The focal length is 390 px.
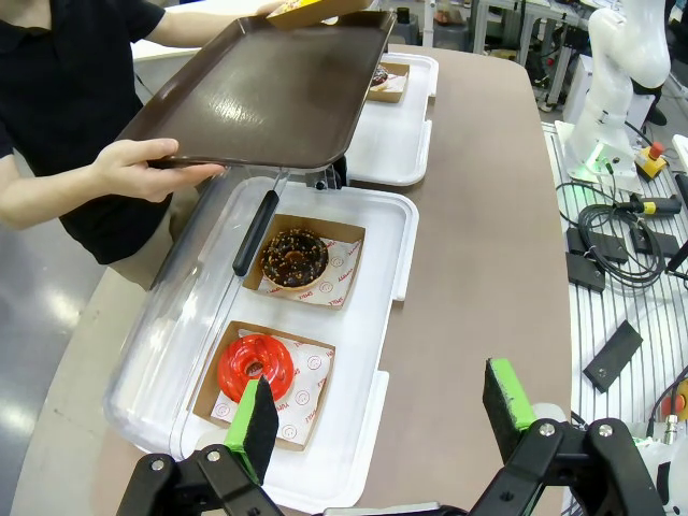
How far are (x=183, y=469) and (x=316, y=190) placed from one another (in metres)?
0.547

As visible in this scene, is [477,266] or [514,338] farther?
[477,266]

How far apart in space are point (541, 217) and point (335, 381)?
421mm

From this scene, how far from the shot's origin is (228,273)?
1.816ft

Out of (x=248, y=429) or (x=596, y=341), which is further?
(x=596, y=341)

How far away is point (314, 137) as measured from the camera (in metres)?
0.402

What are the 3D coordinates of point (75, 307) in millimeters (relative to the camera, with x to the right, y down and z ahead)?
(-1277, 212, 1551)

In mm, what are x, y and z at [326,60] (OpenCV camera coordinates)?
(-23, -281, 490)

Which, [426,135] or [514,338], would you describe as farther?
[426,135]

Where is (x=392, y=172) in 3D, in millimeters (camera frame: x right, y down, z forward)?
(84, -153, 640)

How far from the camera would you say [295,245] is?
0.543 m

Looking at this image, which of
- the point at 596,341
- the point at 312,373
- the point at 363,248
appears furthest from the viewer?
the point at 596,341

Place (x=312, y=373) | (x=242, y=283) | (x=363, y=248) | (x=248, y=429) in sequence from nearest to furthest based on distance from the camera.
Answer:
(x=248, y=429) → (x=312, y=373) → (x=242, y=283) → (x=363, y=248)

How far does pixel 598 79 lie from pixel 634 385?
66.7 cm

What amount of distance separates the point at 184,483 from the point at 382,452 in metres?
0.367

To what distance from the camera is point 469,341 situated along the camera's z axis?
481 mm

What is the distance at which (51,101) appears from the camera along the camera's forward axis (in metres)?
0.414

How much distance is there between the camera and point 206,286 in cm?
54.3

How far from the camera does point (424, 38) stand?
2139 millimetres

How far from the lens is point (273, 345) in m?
0.458

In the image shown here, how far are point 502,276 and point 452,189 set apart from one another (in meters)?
0.178

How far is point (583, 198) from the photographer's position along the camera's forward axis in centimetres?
79.5

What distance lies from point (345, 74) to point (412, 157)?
0.784ft
